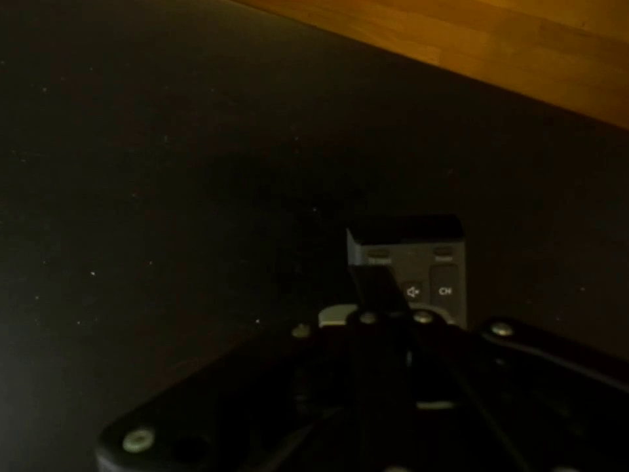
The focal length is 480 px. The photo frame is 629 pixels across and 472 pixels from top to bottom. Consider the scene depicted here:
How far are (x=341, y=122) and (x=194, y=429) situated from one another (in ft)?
0.478

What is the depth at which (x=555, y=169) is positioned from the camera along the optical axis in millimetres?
213

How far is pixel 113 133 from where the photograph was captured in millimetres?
194

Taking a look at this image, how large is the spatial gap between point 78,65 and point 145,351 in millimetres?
123

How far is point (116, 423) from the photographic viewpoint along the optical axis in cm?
8.8

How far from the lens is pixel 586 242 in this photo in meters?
0.218

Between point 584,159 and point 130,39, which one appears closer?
point 130,39

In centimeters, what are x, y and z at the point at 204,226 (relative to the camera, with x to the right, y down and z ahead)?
(-4.7, -0.4, 20.2)

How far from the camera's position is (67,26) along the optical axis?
0.187 metres

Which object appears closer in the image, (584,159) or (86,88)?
(86,88)

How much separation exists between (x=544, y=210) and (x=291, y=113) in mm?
117

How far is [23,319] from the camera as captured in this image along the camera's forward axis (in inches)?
7.88

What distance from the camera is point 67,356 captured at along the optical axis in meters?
0.204

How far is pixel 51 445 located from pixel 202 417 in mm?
165

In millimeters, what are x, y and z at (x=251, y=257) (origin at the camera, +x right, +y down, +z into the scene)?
(-27, 9, 206)

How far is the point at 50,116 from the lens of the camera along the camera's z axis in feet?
0.625

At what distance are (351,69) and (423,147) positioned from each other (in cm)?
4.4

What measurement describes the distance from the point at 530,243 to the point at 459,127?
0.060m

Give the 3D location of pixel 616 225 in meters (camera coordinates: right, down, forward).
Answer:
(0.131, -0.005, 0.218)

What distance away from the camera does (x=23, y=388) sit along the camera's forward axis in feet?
0.670
